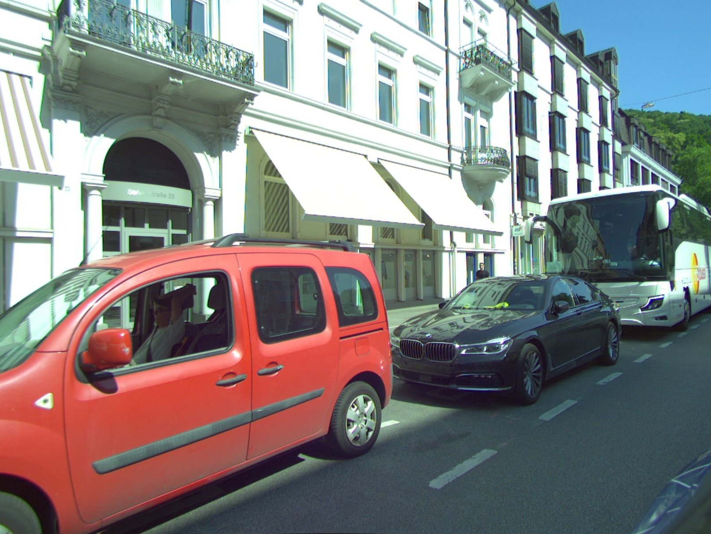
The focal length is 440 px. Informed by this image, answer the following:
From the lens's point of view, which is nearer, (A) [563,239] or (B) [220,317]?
(B) [220,317]

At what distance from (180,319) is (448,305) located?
4.39 meters

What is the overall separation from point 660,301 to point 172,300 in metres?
10.0

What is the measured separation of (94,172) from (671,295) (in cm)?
1228

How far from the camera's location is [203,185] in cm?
1053

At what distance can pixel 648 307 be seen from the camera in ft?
32.2

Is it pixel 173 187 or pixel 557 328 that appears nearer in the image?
pixel 557 328

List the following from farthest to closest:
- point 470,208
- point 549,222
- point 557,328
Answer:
1. point 470,208
2. point 549,222
3. point 557,328

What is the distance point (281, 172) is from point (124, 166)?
357 cm

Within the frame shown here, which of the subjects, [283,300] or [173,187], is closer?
[283,300]

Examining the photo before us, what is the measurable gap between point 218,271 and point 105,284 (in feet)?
2.38

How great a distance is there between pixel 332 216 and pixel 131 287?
791cm

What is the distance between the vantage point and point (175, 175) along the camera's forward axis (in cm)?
1065

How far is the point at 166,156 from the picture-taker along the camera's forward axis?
10.6m

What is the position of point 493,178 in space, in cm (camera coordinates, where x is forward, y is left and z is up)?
(2001, -614, 380)

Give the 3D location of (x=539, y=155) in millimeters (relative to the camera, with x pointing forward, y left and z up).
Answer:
(24166, -9838, 5736)

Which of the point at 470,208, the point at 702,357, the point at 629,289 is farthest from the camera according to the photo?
the point at 470,208

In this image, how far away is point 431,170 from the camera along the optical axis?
1716 cm

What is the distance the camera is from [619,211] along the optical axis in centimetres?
1336

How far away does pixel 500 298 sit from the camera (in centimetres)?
634

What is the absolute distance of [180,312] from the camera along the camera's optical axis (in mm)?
3606

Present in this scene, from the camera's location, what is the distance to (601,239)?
12561 mm

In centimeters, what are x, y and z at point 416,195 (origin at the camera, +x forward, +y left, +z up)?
(1419, -194, 220)
